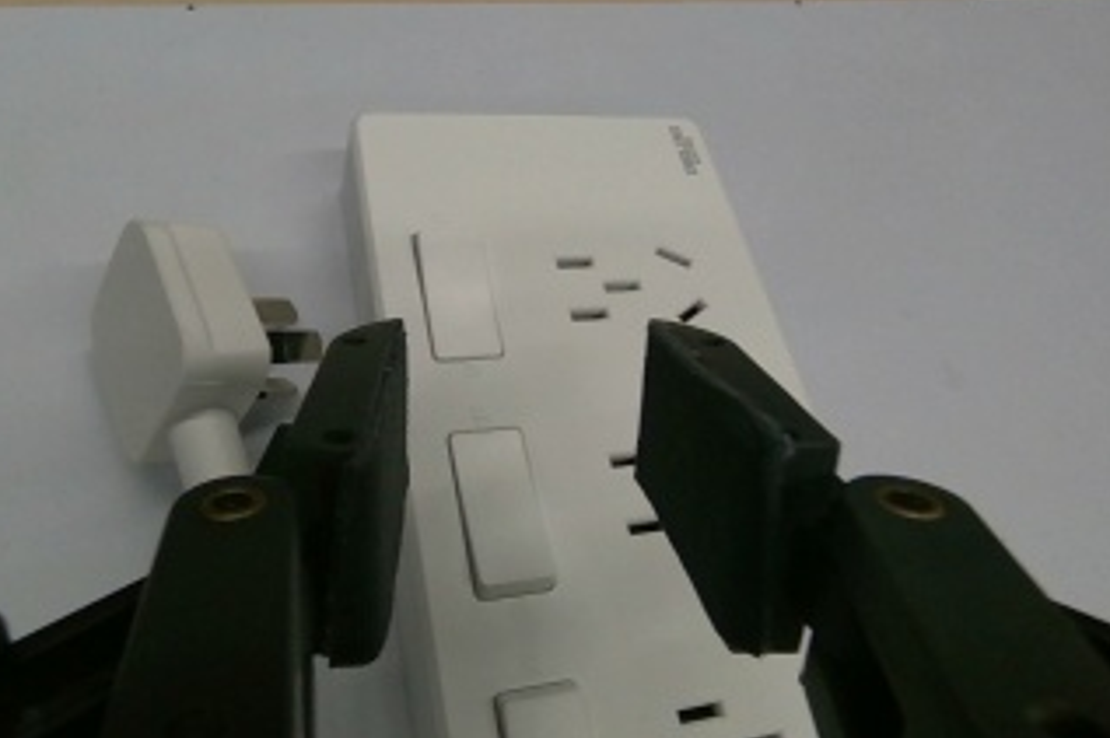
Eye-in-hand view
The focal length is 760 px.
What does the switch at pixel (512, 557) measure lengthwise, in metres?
About 0.029 m.

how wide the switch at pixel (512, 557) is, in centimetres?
About 1.4 cm.

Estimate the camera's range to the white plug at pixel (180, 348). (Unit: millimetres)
About 121 mm.

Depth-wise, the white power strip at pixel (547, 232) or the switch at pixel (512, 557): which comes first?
The switch.

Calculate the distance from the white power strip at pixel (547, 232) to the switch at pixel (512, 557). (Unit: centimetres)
About 7.1 cm.

